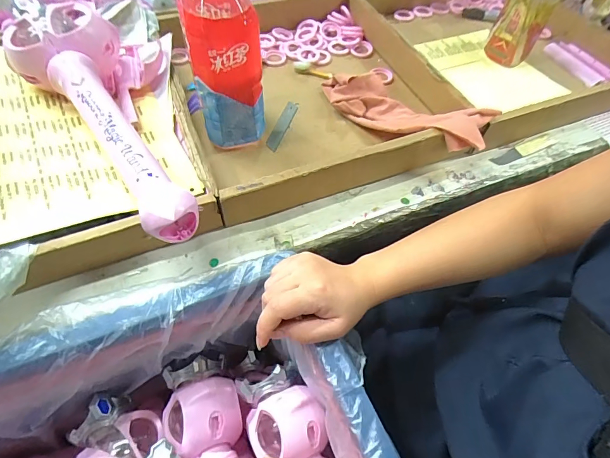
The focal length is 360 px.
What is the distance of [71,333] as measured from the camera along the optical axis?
12.43 inches

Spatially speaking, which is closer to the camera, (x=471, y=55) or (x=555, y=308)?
(x=555, y=308)

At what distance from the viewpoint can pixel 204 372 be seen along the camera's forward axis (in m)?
0.422

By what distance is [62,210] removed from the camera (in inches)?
13.55

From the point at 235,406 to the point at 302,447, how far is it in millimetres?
86

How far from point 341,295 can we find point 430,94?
38.2 cm

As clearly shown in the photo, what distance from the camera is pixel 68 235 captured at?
33.1 cm

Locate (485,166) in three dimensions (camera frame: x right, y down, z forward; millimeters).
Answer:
(244, -84, 492)

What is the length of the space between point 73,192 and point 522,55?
26.92 inches

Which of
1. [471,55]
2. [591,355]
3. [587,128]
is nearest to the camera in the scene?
[591,355]

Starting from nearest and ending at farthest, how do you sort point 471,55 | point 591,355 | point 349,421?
point 591,355 < point 349,421 < point 471,55

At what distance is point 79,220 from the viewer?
342 mm

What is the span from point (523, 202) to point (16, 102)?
0.567 m

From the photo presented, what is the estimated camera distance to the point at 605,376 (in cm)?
21.3

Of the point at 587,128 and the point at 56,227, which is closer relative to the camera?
the point at 56,227

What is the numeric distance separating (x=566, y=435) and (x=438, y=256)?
176mm

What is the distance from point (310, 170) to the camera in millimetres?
392

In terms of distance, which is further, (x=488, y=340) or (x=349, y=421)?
(x=488, y=340)

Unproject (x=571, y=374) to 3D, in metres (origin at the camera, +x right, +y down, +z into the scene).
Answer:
(0.176, 0.097, 0.241)

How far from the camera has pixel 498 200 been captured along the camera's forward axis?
0.374 metres

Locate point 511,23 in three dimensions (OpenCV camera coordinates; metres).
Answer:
(0.324, -0.322, 0.572)

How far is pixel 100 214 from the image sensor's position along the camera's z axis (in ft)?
1.145

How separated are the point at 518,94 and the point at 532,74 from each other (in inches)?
1.75
